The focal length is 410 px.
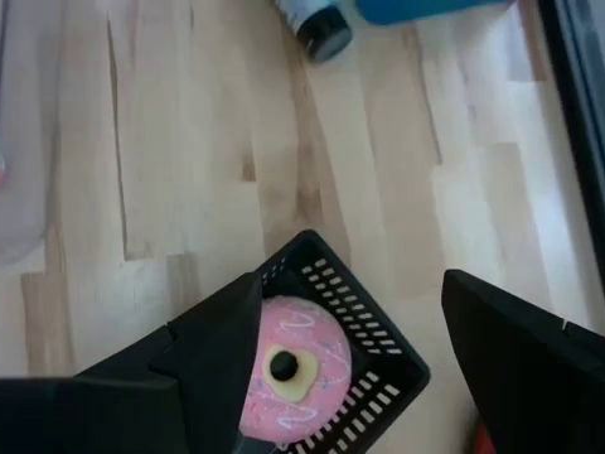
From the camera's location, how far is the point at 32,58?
0.268m

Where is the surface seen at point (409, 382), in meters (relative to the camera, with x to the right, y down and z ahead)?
(0.062, 0.089, 0.232)

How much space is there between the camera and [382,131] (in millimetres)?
308

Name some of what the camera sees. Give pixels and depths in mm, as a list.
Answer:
- pink donut (285, 373): 249 mm

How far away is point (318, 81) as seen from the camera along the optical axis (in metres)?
0.304

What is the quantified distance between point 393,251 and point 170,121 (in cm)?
17.9

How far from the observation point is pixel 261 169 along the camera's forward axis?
28.5 centimetres

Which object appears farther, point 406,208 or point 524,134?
point 524,134

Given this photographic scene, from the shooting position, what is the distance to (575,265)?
1.056 feet

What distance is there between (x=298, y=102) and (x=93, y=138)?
5.45 inches

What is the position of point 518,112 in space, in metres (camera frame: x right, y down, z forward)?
(0.184, -0.097, 0.335)

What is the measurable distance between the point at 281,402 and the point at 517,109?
297mm

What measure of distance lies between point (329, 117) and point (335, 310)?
0.458 feet

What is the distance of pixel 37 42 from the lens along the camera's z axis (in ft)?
0.886

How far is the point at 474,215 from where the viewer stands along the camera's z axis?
31.2 cm

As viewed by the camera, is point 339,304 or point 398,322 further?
point 398,322

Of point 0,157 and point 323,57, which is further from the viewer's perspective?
point 323,57

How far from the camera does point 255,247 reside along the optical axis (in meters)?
0.276
